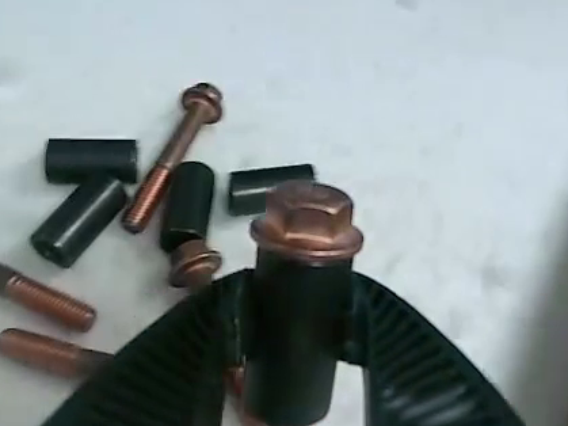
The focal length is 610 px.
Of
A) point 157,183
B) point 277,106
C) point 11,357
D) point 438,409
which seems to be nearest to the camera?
point 438,409

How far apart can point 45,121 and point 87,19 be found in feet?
0.242

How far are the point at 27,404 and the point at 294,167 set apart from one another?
0.121m

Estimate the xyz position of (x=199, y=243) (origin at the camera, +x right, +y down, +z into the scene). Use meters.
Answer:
(-0.029, 0.011, 0.217)

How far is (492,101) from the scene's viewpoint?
29.6cm

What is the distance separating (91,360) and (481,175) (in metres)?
0.174

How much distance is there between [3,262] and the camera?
224mm

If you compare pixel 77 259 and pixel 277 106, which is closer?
pixel 77 259

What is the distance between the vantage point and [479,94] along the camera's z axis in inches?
11.73

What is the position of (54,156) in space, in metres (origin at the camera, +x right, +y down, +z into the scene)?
(-0.086, -0.021, 0.236)

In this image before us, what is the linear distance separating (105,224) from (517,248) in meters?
0.160

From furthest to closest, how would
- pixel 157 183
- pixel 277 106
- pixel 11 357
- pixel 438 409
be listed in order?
pixel 277 106, pixel 157 183, pixel 11 357, pixel 438 409

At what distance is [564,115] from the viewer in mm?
293

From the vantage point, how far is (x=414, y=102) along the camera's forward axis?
0.954 ft

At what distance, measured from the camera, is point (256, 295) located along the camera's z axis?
0.397 feet

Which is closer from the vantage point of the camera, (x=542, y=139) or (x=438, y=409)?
(x=438, y=409)

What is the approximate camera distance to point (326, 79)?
0.296 metres

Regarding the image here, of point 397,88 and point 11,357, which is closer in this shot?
point 11,357

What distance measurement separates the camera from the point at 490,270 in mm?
236

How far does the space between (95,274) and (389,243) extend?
4.33 inches

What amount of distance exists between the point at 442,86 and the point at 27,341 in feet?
0.704

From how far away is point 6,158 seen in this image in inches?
9.98

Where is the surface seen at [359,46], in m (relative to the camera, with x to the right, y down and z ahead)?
(0.040, -0.087, 0.315)
